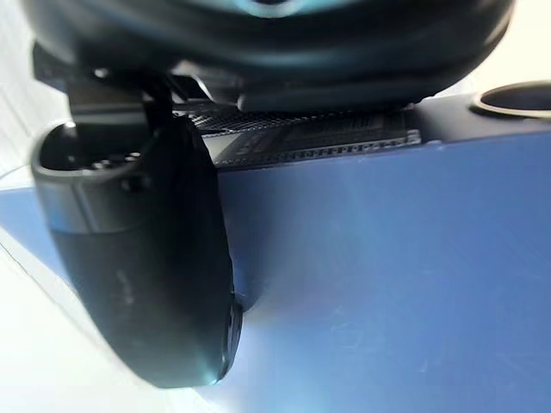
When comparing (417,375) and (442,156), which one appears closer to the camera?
(442,156)

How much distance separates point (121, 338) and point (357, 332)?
8.0cm

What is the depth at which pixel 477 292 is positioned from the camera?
84 mm

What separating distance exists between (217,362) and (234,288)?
0.083 feet

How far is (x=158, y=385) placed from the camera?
0.250 ft

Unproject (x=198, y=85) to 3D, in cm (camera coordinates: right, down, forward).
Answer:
(-1.9, -2.9, 6.1)

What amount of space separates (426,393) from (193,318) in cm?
11.0

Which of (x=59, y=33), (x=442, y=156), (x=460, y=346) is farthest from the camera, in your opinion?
(x=460, y=346)

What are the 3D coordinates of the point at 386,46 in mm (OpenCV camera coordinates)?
(21, -31, 50)

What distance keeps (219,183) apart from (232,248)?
0.081ft

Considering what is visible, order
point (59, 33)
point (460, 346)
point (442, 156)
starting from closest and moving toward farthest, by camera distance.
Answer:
point (59, 33), point (442, 156), point (460, 346)

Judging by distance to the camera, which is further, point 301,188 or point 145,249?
point 301,188

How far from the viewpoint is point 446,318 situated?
0.298 ft

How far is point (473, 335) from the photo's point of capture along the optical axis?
9.3 cm

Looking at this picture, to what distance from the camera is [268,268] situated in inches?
3.55

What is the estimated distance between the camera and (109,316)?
6.2 centimetres

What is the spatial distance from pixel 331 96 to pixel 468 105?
4.5 centimetres

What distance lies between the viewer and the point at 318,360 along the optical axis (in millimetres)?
113

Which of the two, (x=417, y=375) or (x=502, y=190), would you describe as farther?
(x=417, y=375)

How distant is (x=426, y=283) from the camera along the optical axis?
0.277 feet

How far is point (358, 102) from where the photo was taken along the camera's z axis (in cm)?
7.2

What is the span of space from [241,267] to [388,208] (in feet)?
0.172

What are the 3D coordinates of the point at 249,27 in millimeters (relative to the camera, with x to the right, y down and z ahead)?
(-5, -30, 43)
